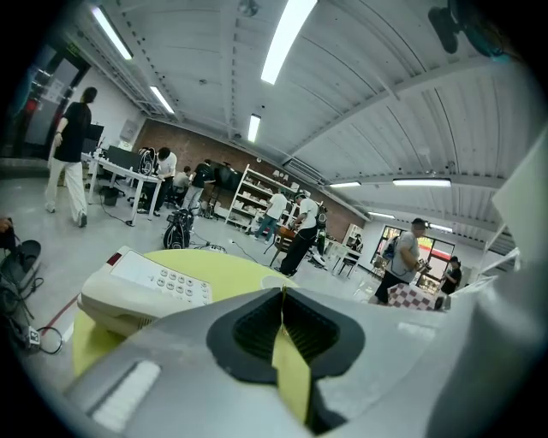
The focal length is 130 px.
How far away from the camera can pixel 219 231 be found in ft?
9.581

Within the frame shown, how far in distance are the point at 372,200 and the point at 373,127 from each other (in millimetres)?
3555

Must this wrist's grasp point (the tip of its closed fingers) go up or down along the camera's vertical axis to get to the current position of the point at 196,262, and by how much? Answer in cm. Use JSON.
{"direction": "down", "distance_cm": 9.9}

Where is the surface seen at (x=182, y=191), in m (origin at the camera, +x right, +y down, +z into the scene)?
(-2.584, -0.813, 3.090)

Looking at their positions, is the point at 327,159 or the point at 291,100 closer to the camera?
the point at 291,100

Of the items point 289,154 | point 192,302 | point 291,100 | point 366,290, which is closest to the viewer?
point 192,302

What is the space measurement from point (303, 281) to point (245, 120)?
157.65 inches

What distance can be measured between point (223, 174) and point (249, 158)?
3.570 ft

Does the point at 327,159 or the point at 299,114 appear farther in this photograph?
the point at 327,159

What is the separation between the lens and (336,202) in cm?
505.4

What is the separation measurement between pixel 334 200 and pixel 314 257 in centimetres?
275.9

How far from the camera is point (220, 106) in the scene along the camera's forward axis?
94.98 inches

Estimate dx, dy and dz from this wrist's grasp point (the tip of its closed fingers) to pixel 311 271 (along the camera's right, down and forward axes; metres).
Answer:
(0.820, 1.156, 2.762)

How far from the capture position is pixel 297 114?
82.50 inches

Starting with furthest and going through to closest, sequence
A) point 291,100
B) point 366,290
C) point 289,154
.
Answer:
point 289,154 > point 366,290 > point 291,100

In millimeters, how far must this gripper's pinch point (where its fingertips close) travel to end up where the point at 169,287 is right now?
237

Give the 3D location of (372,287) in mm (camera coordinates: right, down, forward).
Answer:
(2889, 2012, 3114)

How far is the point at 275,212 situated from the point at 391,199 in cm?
390.3

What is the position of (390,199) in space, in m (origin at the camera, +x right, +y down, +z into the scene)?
(3.855, -0.703, 3.518)

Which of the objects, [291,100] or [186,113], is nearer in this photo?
[291,100]

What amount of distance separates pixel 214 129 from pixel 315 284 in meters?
5.416

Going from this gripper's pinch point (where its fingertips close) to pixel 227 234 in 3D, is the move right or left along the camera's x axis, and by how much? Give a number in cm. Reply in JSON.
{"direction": "left", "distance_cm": 115.8}

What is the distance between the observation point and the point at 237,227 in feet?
12.957

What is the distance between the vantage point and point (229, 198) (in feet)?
13.731

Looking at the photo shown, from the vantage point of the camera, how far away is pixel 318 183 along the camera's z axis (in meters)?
4.511

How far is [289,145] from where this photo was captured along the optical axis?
332.6 centimetres

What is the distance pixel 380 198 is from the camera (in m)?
3.778
